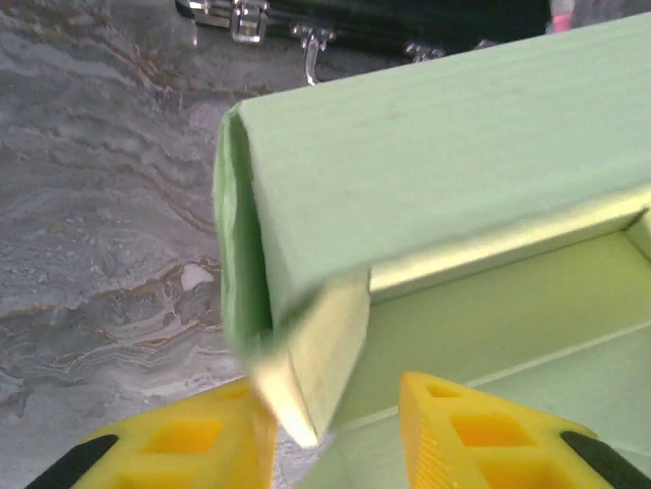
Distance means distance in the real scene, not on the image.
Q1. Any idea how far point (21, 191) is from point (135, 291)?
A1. 0.100 meters

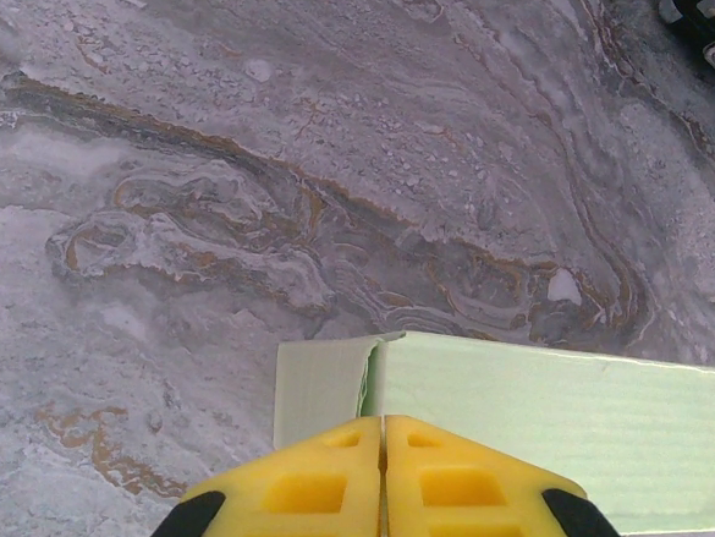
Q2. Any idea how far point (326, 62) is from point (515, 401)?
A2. 0.171 meters

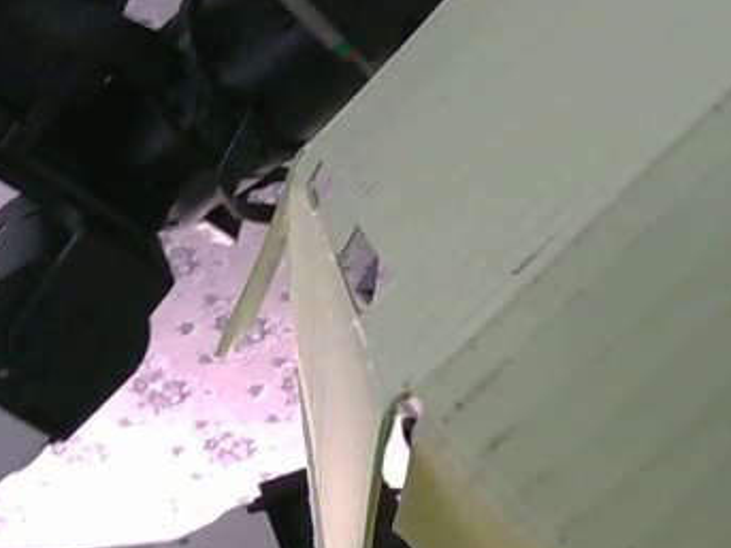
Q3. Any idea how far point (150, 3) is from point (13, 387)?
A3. 0.390 meters

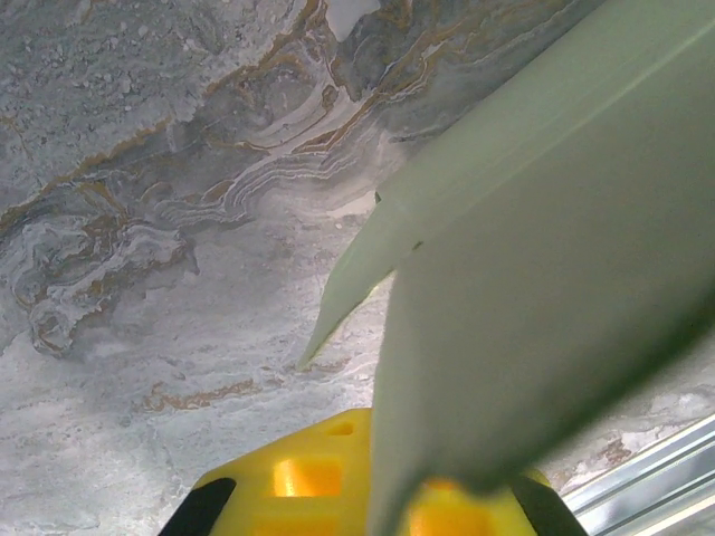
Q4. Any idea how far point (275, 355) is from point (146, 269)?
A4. 0.077 meters

